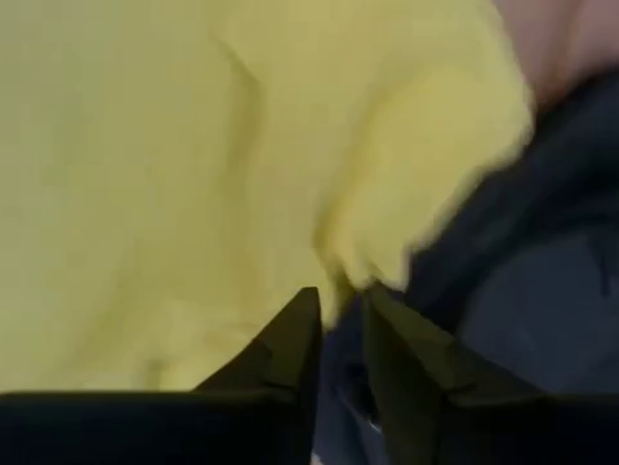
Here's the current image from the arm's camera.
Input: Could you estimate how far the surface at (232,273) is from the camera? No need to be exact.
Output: around 17 centimetres
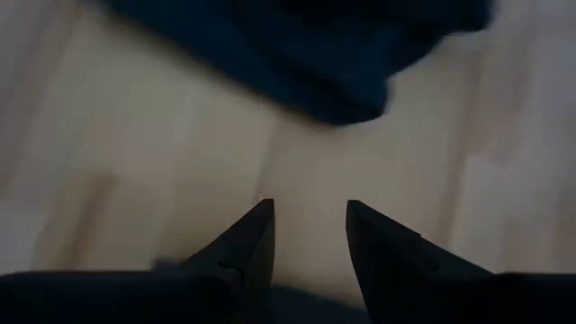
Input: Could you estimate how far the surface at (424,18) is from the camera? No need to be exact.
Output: around 19 centimetres
